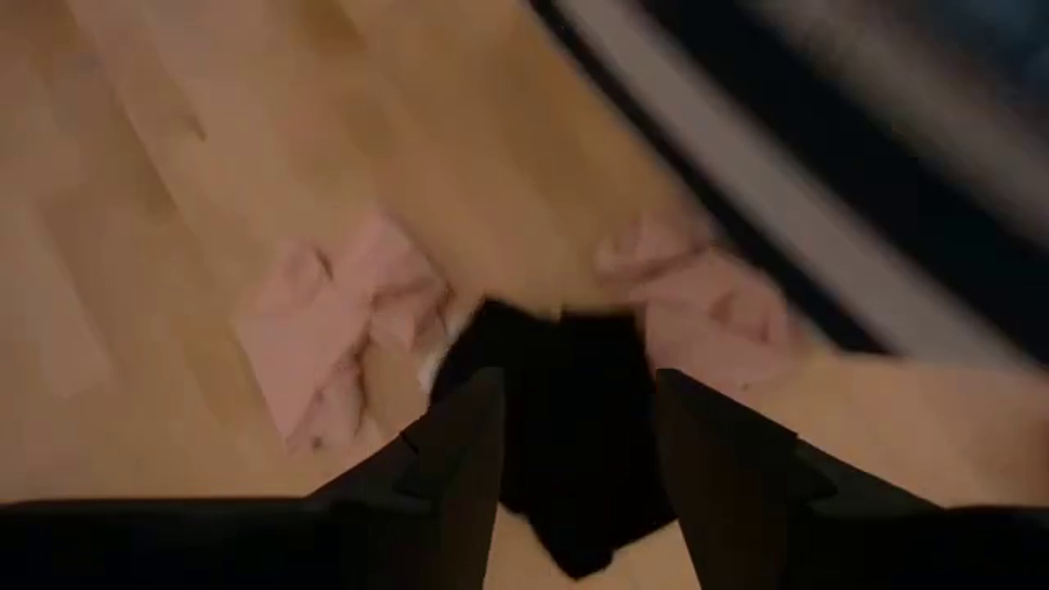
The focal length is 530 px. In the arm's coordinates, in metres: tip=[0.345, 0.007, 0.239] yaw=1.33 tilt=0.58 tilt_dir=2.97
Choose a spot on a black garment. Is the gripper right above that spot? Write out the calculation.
Black garment: at (558, 408)
Spot straight below the gripper: (560, 406)
Offset right in the picture ≈ -0.002 m
Offset up in the picture ≈ -0.001 m
Picture right, in the arm's axes = (cos(yaw), sin(yaw)) = (cos(1.33), sin(1.33)) = (0.238, 0.971)
Picture up, in the arm's axes = (-sin(yaw), cos(yaw)) = (-0.971, 0.238)
Move = offset right × picture right + offset up × picture up = -0.002 × (0.238, 0.971) + (-0.001) × (-0.971, 0.238) = (0.000, -0.002) m
Target = tip + move = (0.345, 0.007) + (0.000, -0.002) = (0.345, 0.005) m
Distance to move = √(0.000² + (-0.002)²) = 0.002 m
Lined up (within 0.02 m)? 0.002 < 0.02, so yes
